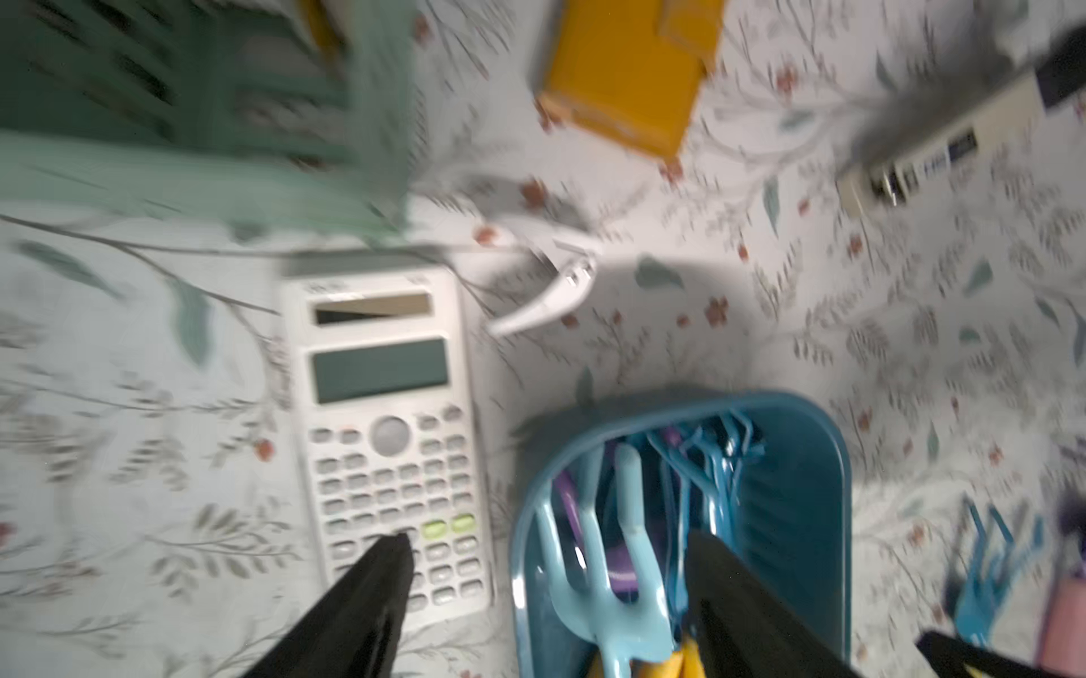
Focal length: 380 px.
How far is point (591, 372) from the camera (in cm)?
21.2
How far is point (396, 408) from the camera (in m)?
0.176
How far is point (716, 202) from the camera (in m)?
0.218
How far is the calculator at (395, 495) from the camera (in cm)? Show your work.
Actual span ≈ 16.6 cm
Endpoints: (365, 270), (413, 628)
Span in pixels = √((413 − 365)² + (628 − 270)²) = 361 px
Distance = focal length × actual span ÷ span in pixels = 380 × 16.6 ÷ 361 = 17.5 cm
